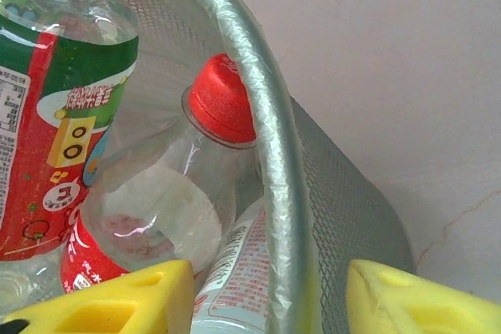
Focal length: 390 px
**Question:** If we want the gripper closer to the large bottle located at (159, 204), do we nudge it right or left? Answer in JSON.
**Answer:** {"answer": "left"}

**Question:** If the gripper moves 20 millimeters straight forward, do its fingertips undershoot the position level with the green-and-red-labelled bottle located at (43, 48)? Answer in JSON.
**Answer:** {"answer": true}

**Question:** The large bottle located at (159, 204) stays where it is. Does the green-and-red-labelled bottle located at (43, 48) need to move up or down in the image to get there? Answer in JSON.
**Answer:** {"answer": "down"}

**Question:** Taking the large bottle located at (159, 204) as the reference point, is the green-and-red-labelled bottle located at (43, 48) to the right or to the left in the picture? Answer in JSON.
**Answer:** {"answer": "left"}

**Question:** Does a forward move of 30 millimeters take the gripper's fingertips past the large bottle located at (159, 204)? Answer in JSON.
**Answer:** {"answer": false}

